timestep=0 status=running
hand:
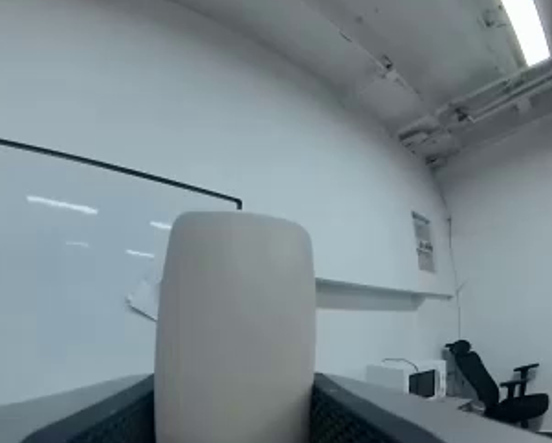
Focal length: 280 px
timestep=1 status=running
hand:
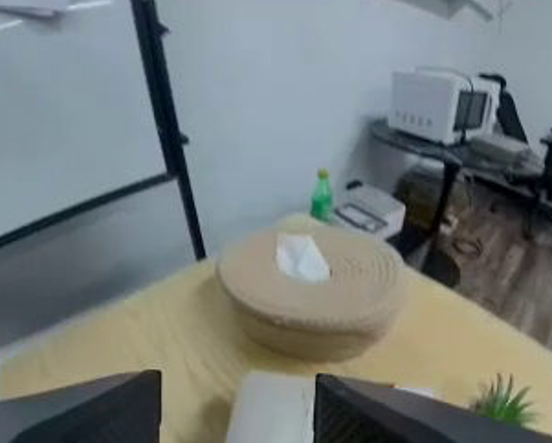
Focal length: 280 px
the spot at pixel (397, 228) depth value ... 1.0 m.
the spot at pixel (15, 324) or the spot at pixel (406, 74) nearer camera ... The spot at pixel (15, 324).
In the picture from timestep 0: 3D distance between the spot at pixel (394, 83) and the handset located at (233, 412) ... 2.8 m.
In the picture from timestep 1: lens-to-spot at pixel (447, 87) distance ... 0.9 m.
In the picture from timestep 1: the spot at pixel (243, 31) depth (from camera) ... 0.8 m.
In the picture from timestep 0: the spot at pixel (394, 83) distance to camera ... 2.3 m.
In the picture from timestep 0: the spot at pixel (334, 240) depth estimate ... 1.7 m.
